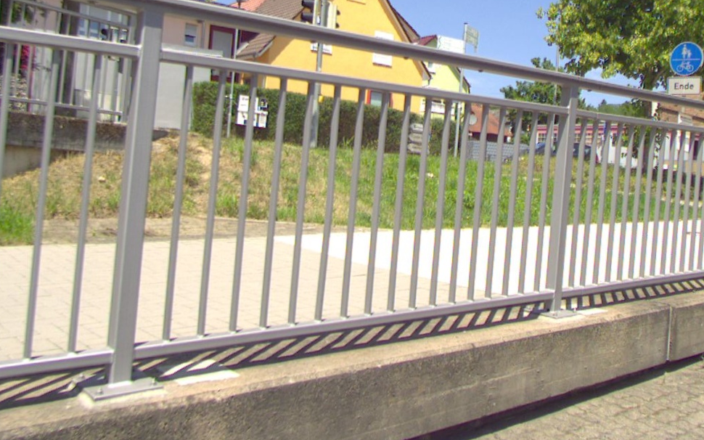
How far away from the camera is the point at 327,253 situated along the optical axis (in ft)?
19.9

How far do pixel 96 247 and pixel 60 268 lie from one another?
84 cm

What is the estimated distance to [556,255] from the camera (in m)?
6.49

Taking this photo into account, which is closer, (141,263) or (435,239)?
(141,263)

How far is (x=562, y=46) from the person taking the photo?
65.0 ft

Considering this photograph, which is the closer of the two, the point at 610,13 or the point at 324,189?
the point at 324,189

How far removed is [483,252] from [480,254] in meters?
0.06

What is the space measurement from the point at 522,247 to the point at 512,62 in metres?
3.64

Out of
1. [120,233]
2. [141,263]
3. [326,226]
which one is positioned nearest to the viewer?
[141,263]

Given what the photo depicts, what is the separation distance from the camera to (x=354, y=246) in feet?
21.2

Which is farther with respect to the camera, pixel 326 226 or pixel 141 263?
pixel 326 226

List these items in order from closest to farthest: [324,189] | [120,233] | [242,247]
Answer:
[242,247], [120,233], [324,189]

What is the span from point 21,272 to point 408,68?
33.1m

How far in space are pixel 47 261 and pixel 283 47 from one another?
28742 millimetres

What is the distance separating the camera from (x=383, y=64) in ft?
117

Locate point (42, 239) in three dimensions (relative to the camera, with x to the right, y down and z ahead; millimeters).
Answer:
(-2438, 143, 5820)

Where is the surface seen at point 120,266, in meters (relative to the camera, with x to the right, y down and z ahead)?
(-1.57, 0.30, 4.99)

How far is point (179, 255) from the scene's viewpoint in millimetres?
5578

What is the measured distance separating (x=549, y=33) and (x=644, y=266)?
15.1m

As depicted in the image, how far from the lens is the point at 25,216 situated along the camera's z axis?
6282mm

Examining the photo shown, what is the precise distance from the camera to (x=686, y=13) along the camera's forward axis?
15.9 m

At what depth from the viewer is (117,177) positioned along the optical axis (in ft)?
25.6

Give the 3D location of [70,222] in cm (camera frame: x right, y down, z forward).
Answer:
(-265, 1, 694)
